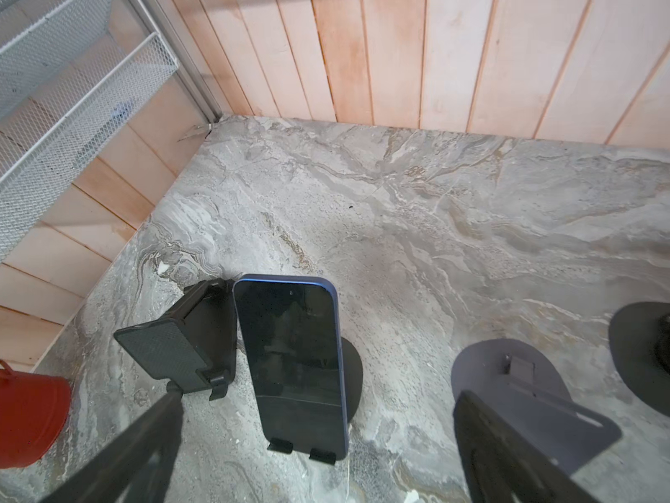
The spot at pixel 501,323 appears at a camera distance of 26.5 centimetres.
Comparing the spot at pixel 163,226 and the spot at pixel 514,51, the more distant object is the spot at pixel 163,226.
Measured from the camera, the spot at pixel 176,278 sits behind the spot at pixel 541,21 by 9.8 centimetres.
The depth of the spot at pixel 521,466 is 6.8 centimetres.
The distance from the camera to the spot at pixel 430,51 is 34.4 centimetres.
